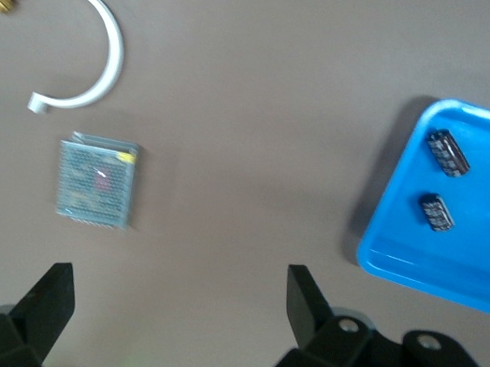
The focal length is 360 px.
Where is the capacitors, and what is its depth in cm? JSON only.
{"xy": [437, 210], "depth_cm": 49.0}
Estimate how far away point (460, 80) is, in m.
0.479
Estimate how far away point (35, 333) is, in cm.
11.8
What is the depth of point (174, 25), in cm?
48.7
